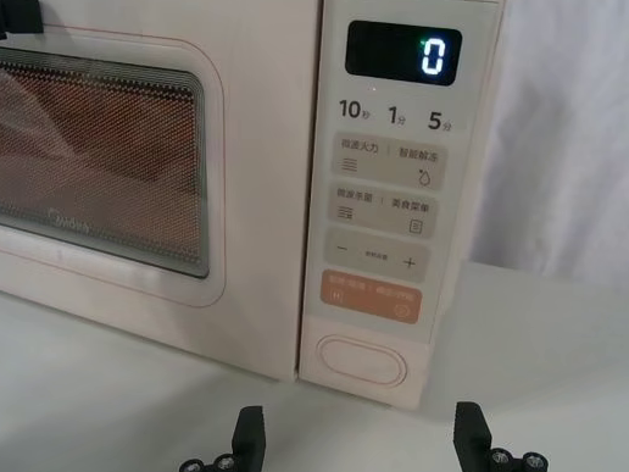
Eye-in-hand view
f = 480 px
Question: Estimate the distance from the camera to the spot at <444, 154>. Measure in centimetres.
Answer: ~22.9cm

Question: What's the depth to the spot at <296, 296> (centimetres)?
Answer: ~28.9cm

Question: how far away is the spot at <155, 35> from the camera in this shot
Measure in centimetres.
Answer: ~26.0cm

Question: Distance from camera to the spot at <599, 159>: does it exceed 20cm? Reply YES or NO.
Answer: YES

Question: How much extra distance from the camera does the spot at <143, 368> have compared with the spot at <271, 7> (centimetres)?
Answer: ~9.8cm

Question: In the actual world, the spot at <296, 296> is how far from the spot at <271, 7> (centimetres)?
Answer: ~15.6cm

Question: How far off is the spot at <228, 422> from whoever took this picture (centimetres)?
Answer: ~29.3cm

